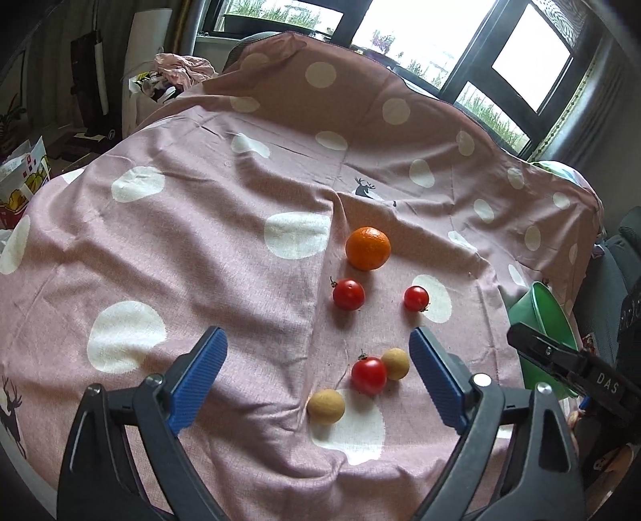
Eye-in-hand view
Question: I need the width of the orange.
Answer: about 4.7 cm

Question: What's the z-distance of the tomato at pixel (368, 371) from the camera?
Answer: about 17.0 cm

